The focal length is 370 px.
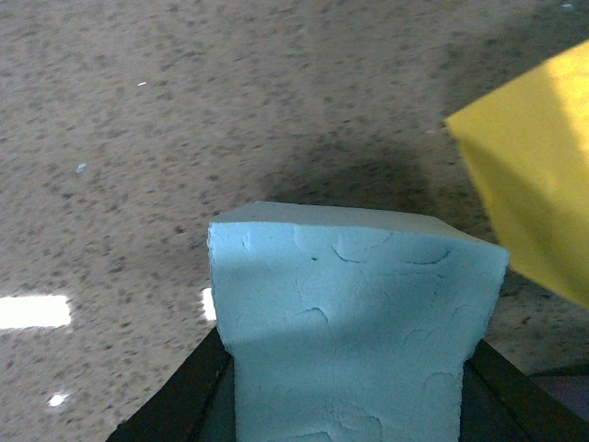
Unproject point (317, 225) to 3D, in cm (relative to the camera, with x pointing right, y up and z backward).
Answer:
(0.4, 0.0, -7.0)

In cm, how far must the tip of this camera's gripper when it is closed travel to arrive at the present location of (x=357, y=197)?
4.8

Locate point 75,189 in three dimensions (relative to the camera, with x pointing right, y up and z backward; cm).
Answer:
(-8.8, 1.5, -14.6)

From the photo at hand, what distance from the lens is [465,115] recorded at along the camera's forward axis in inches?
4.81

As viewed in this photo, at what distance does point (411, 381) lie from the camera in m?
0.07

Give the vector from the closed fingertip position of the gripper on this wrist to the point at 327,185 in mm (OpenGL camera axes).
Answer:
(4, 37, -33)

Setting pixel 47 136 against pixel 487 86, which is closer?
pixel 487 86

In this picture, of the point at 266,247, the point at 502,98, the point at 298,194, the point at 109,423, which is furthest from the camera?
the point at 109,423

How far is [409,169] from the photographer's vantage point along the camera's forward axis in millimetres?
129

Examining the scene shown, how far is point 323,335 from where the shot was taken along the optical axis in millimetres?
73

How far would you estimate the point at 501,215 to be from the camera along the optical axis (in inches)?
4.94

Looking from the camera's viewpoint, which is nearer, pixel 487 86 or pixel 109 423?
pixel 487 86

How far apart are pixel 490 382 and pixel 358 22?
0.381ft

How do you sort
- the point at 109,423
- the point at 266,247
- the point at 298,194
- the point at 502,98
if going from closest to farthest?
the point at 266,247
the point at 502,98
the point at 298,194
the point at 109,423

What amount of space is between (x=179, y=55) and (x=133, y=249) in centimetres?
7.6

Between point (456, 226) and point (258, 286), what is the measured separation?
88mm

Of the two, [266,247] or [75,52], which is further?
[75,52]

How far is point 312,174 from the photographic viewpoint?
5.25 inches

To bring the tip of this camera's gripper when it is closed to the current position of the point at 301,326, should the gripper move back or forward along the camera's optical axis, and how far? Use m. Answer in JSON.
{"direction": "back", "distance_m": 0.028}

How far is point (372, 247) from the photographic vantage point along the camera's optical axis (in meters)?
0.07

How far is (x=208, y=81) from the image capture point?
0.14 meters

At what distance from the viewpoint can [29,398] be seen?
16.0 cm

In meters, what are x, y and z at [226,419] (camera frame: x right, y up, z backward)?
(-0.014, -0.040, -0.075)

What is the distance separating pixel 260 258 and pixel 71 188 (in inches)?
4.49

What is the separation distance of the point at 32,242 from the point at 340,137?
0.13 metres

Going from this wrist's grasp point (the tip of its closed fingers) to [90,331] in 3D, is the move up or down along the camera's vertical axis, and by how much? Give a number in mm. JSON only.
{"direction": "down", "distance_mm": 22}

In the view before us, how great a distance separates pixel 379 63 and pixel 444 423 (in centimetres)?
11.0
